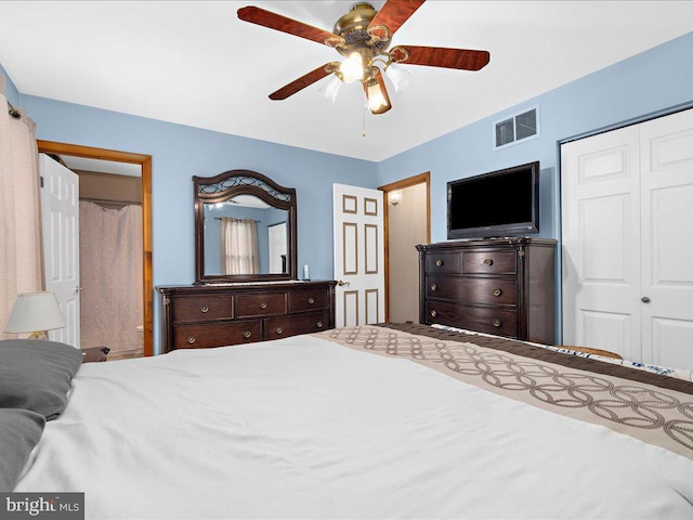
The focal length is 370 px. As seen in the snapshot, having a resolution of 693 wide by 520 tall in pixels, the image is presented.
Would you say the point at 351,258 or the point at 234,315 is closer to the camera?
the point at 234,315

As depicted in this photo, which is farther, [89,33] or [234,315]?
[234,315]

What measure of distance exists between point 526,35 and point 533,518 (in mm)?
2487

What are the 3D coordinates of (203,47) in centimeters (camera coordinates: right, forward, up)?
(-89, 229, 132)

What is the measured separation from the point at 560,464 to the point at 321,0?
211cm

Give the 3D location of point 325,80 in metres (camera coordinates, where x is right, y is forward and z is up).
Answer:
(-0.16, 2.78, 1.34)

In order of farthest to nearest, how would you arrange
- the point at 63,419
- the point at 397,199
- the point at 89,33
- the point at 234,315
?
the point at 397,199 → the point at 234,315 → the point at 89,33 → the point at 63,419

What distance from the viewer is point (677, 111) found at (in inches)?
90.2

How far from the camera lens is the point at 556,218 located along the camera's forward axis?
2.92m

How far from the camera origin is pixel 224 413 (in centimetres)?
97

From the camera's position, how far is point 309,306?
12.4 feet

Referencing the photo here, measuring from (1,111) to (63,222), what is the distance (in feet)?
4.82

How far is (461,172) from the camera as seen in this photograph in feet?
12.1

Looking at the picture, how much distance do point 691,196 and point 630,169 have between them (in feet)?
1.29

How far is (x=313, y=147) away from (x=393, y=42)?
7.09 feet

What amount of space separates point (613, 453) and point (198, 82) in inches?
122

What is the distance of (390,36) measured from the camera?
1.70 metres

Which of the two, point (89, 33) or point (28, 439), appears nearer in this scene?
point (28, 439)

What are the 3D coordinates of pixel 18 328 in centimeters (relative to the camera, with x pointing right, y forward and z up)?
(-173, 195, -36)

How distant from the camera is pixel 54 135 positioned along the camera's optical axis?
3016 millimetres

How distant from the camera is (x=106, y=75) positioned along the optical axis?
2623 mm

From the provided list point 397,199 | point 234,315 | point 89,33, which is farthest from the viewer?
point 397,199

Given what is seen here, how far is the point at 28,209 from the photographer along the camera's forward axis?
2.45 m
